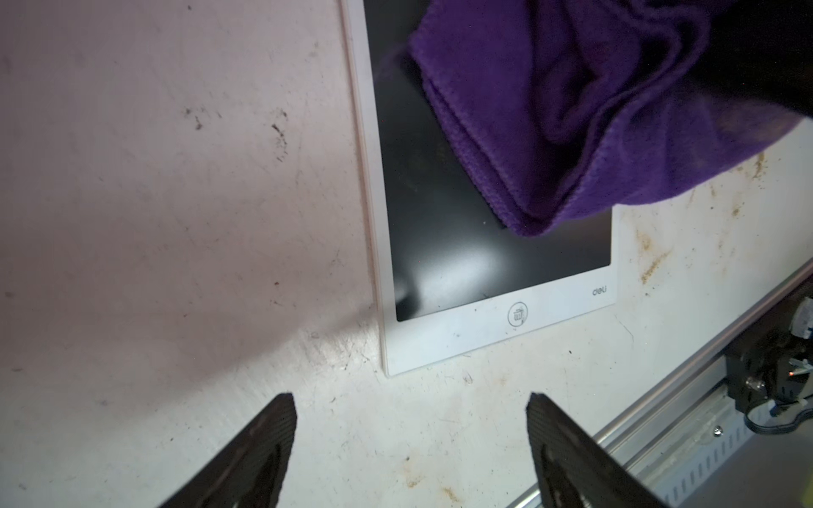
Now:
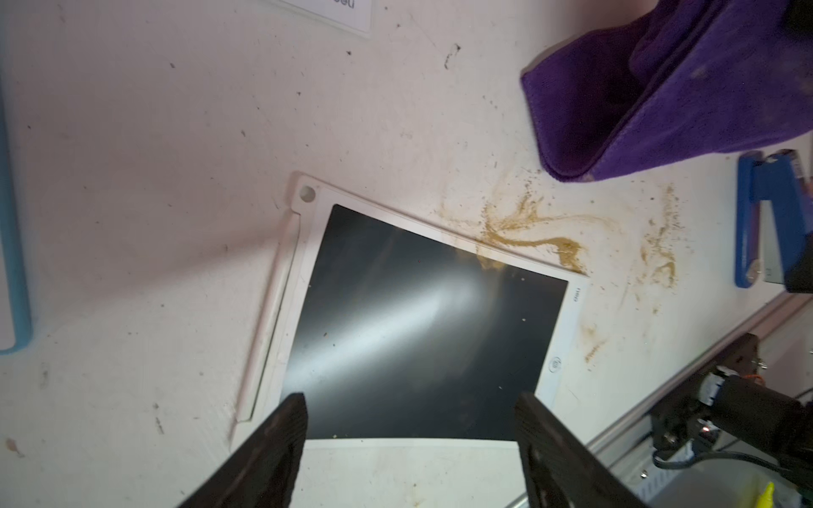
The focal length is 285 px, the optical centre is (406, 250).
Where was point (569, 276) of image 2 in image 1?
hidden
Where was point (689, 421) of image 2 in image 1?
[779, 361]
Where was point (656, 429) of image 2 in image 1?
[733, 374]
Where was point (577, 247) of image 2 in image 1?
hidden
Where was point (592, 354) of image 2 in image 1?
[651, 272]
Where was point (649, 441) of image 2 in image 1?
[723, 389]
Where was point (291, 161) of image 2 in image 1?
out of view
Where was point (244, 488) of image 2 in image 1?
on the gripper
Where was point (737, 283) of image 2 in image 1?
out of view
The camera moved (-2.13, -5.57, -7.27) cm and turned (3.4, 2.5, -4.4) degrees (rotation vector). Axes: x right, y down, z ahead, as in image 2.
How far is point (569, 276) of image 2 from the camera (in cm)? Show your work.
Match in image 1: hidden, so can't triangulate
Estimated depth: about 24.6 cm
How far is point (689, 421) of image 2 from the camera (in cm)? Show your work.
Match in image 1: (779, 361)
Lens distortion: small, but non-square pixels can throw off triangulation
Estimated depth: about 32.4 cm
